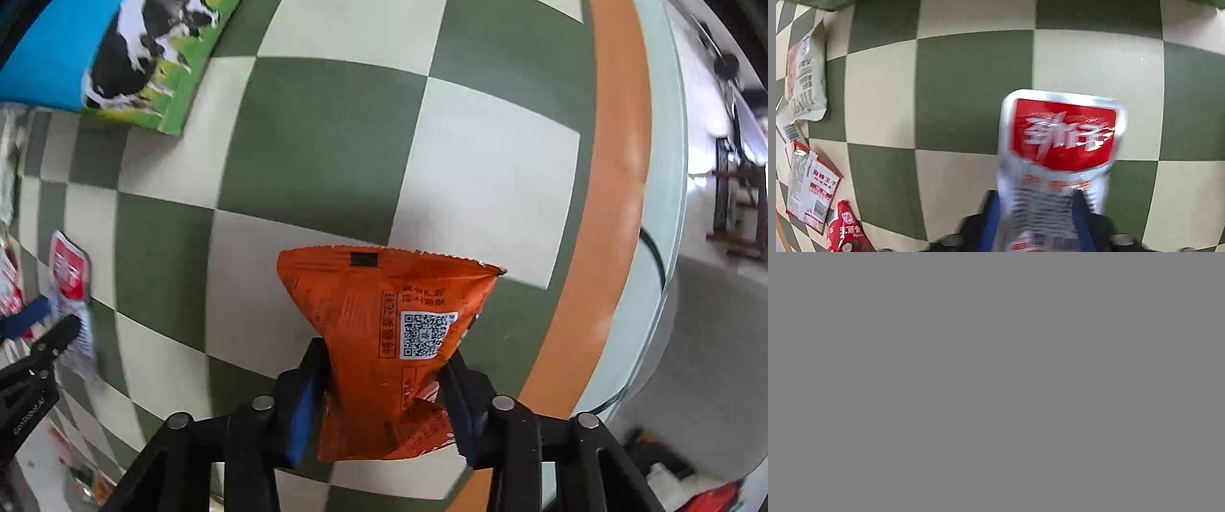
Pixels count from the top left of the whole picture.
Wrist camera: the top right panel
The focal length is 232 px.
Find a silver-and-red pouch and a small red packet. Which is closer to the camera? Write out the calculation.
Silver-and-red pouch: pixel (1055, 177), depth: about 12.7 cm
Small red packet: pixel (846, 237), depth: about 18.9 cm
Compare the depths: 12.7 < 18.9
Answer: silver-and-red pouch
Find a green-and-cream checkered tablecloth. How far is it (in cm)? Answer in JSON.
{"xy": [1108, 49], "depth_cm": 14.6}
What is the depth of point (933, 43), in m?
0.155
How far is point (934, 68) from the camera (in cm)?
15.8
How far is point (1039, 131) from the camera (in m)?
0.124
